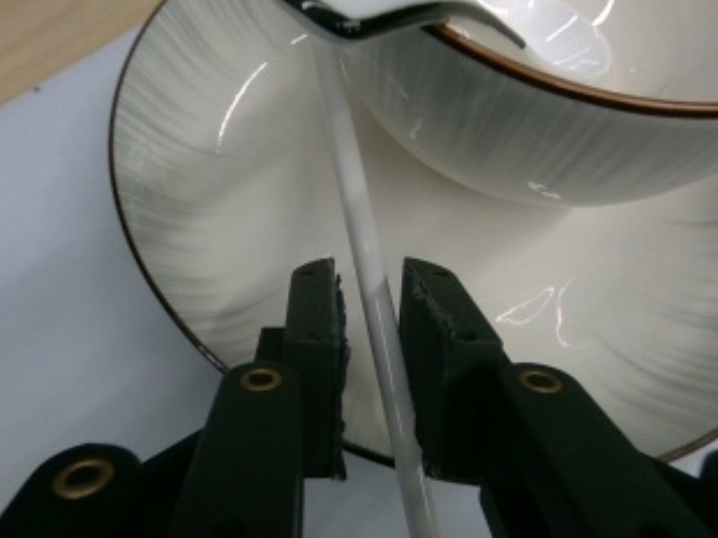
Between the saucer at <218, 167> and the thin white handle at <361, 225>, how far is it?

about 6.6 centimeters

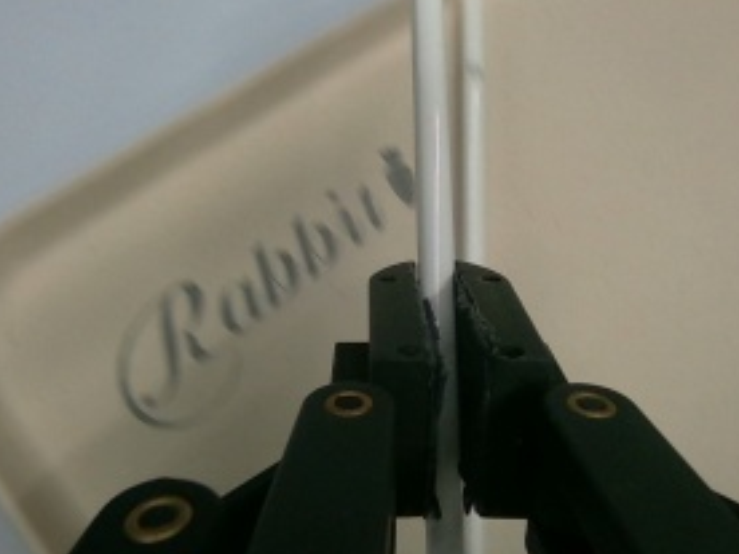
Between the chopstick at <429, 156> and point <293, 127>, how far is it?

about 8.9 centimeters

